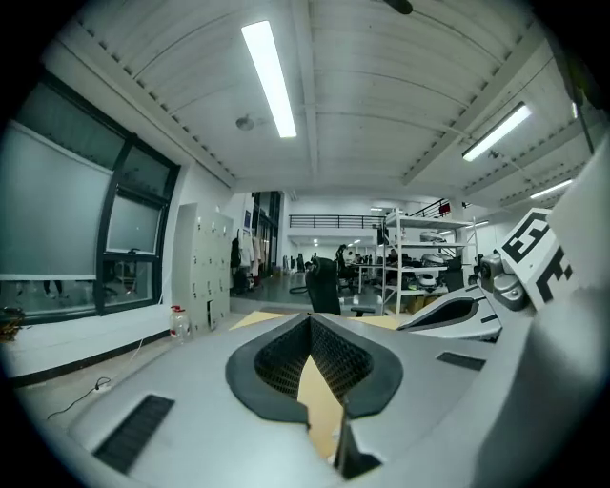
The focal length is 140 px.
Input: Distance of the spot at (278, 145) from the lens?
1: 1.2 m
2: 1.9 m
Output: 2: 1.9 m
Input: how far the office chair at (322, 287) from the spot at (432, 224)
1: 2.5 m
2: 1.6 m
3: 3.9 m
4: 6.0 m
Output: 1: 2.5 m
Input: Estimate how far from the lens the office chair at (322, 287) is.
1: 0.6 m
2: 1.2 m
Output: 2: 1.2 m
